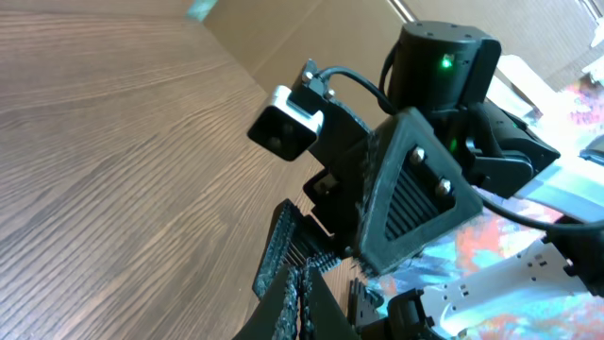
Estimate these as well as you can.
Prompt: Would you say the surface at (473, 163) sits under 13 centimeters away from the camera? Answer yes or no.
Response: no

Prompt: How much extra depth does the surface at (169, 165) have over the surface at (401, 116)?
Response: Something like 33.6 centimeters.

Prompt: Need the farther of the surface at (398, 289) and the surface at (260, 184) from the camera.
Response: The surface at (398, 289), by depth.

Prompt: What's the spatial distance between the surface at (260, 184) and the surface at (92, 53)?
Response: roughly 37.1 centimeters

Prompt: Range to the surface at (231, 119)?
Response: It's about 70.8 centimeters away.

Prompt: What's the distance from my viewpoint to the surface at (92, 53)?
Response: Estimated at 50.8 centimeters.

